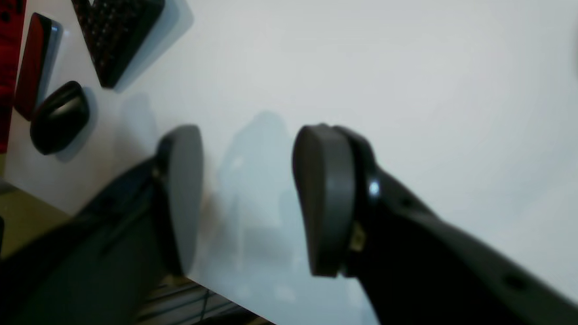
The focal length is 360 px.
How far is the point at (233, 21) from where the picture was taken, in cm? It's 31.0 cm away.
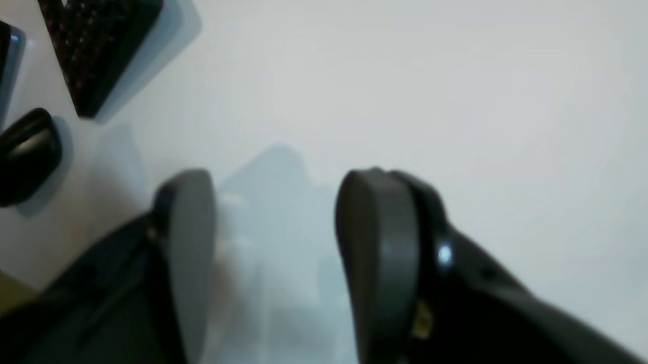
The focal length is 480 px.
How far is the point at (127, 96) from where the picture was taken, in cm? It's 38.1 cm away.
